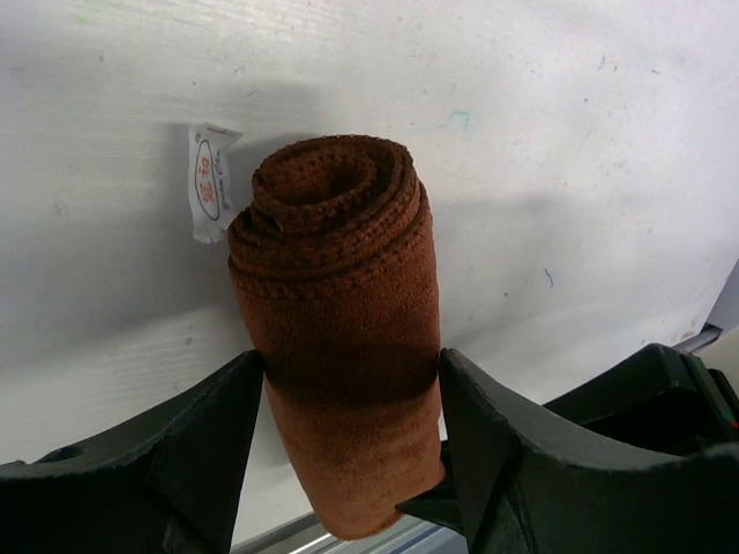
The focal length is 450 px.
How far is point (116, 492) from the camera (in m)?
0.06
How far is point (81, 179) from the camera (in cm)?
12.9
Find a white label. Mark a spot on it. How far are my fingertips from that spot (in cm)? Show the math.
Where the fingertips would meet: pixel (352, 355), depth ≈ 14.8 cm
White label: pixel (209, 181), depth ≈ 15.0 cm
Forward = object depth − fingertip depth = 15.0 − 14.8 = 0.2 cm
Right of the fingertips ≈ -4.8 cm
Down from the fingertips ≈ -5.8 cm
Distance = √(forward² + right² + down²) = √(0.2² + (-4.8)² + (-5.8)²) = 7.5 cm
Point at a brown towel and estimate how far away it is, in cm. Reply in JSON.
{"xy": [331, 264], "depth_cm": 11.6}
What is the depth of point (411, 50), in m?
0.17
